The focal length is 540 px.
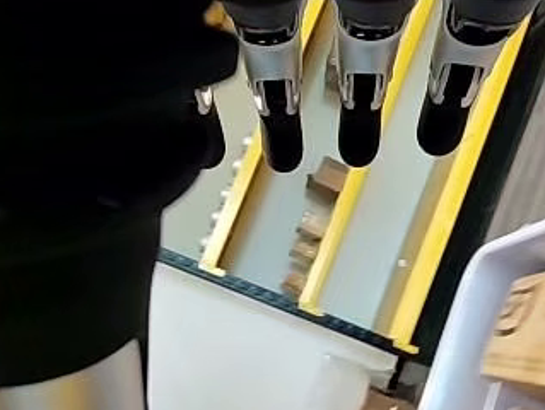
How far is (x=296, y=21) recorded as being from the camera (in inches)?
5.22

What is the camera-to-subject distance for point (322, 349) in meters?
1.697

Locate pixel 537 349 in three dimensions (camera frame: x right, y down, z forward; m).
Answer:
(0.237, 0.129, 0.449)

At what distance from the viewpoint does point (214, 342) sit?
175.4 cm

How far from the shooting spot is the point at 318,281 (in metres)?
1.604

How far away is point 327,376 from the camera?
1.696 metres

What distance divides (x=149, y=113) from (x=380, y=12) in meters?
0.084

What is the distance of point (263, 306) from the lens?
5.647 ft

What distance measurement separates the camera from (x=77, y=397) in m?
0.066

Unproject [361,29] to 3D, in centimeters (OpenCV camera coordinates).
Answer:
(2.2, -4.3, 13.7)

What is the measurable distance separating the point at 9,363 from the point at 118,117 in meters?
0.030

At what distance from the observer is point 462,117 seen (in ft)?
0.508

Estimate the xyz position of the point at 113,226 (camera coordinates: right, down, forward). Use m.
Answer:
(-0.016, 0.002, 0.059)

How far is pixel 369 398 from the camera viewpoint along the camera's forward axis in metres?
1.560

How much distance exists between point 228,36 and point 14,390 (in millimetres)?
46

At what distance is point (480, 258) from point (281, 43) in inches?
19.91
